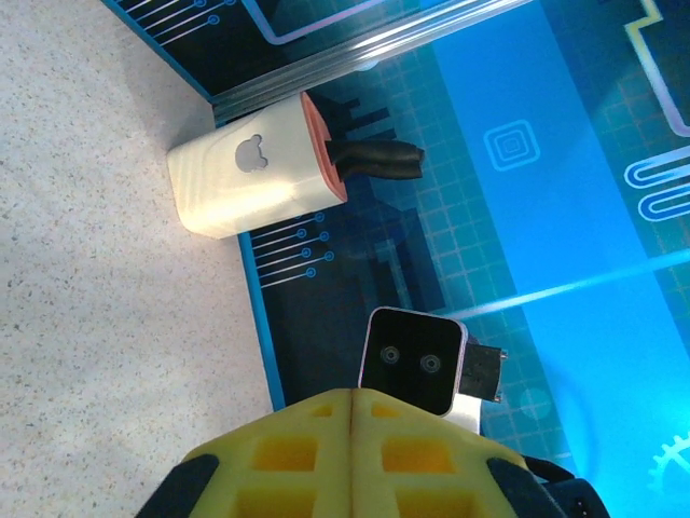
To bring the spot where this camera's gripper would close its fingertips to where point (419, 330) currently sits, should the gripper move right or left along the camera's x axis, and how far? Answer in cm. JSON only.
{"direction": "right", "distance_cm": 3.2}

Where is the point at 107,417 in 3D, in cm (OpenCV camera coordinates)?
(-19.8, 13.2, 34.6)

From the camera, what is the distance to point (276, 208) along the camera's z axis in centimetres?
55.0

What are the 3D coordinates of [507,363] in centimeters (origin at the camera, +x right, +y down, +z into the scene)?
(24.8, 16.0, 63.9)

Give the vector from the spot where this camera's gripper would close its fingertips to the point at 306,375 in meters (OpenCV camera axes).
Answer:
(-0.067, 0.165, 0.624)

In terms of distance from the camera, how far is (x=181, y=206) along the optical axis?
547mm

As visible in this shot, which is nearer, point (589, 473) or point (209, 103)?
point (589, 473)

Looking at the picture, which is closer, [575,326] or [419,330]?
[419,330]

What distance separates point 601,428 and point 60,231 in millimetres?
706

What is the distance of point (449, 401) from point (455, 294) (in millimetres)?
516

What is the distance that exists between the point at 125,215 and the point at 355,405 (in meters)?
0.440

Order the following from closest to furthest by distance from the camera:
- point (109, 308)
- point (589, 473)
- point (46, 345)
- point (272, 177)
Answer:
point (46, 345), point (109, 308), point (272, 177), point (589, 473)

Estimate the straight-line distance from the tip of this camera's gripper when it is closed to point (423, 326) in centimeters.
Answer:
10.1

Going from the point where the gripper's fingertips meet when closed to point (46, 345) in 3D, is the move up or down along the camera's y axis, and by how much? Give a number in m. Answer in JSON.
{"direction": "down", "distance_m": 0.032}

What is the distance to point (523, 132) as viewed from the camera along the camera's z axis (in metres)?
0.690

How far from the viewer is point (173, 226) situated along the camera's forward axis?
20.80 inches

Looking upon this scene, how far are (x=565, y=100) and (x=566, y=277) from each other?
0.292 meters

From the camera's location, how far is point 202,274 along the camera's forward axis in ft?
1.845

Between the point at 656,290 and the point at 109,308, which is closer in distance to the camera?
the point at 109,308

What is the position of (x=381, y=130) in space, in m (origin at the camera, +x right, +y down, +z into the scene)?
(0.065, -0.231, 0.755)

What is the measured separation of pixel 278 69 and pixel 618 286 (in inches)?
26.91

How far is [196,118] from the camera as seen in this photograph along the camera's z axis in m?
0.691

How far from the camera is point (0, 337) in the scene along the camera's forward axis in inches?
11.13

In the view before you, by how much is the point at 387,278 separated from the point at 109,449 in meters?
0.470

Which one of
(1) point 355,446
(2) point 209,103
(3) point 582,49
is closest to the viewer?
(1) point 355,446

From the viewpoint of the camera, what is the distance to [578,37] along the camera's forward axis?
694 millimetres

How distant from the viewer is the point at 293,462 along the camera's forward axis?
72 millimetres
